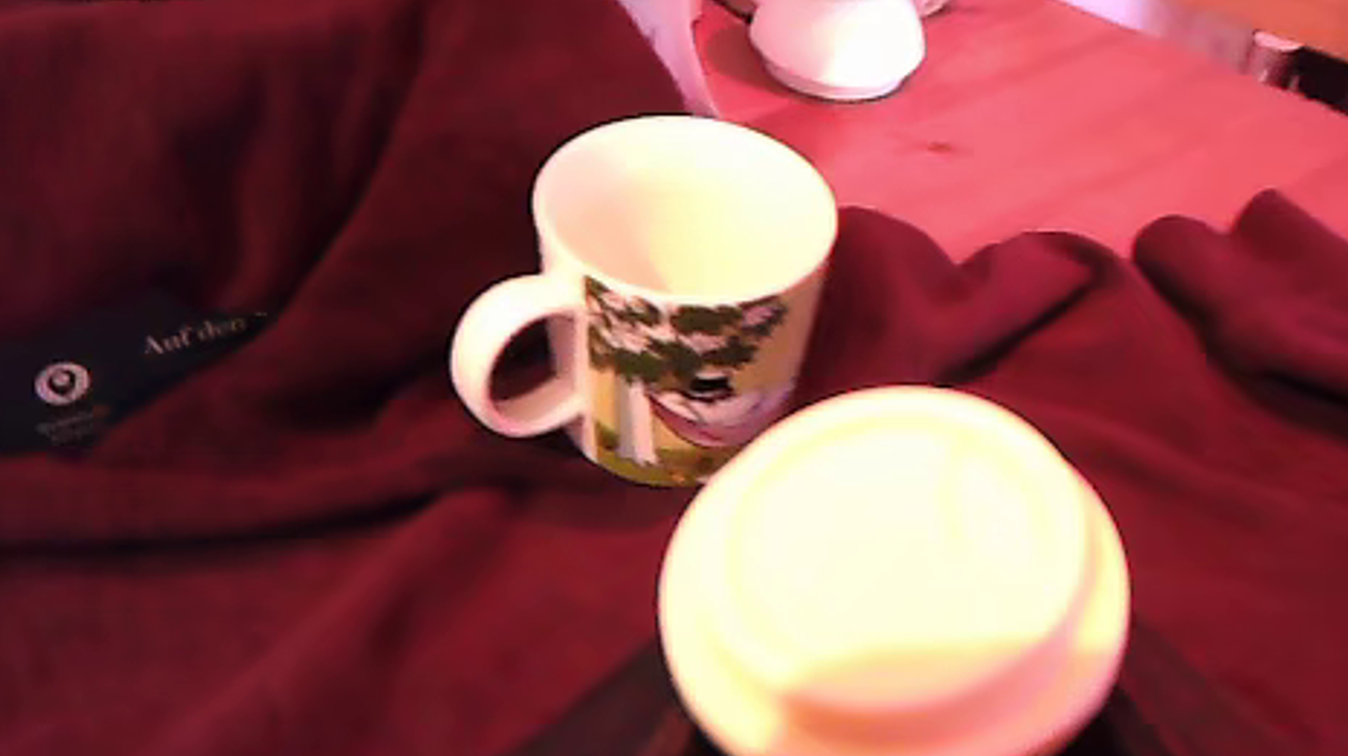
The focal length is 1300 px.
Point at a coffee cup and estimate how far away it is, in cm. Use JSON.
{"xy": [682, 227], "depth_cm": 38.9}
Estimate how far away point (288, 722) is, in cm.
29.6
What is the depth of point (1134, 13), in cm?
93.8
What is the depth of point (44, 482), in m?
0.33
